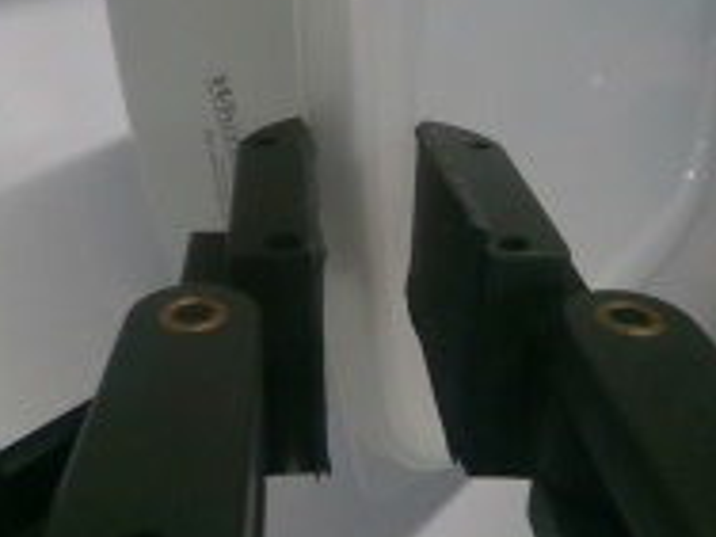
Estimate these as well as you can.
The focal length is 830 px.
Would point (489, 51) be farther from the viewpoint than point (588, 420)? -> Yep.
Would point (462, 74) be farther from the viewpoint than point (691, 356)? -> Yep.
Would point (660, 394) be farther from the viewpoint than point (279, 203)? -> Nope.
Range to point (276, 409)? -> 83 mm.
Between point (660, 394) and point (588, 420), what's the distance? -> 6 mm.
